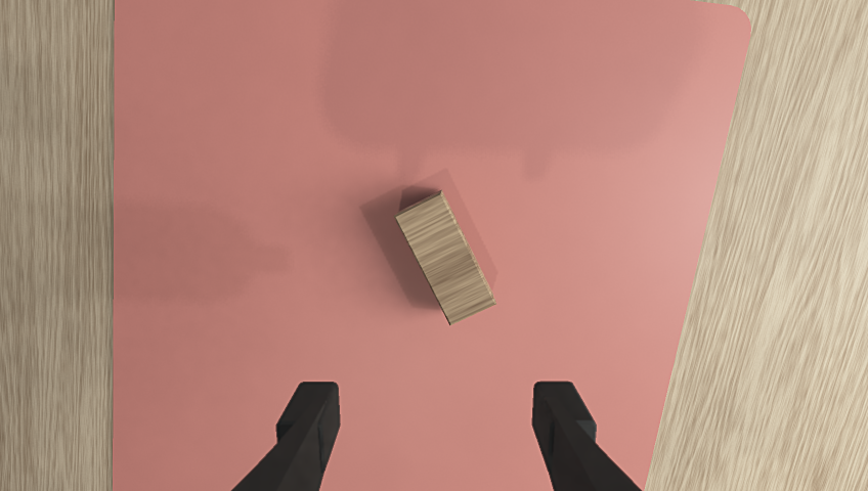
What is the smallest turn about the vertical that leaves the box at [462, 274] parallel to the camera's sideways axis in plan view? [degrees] 63 deg
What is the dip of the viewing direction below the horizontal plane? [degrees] 80 deg
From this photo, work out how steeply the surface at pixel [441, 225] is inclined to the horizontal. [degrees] 0 deg
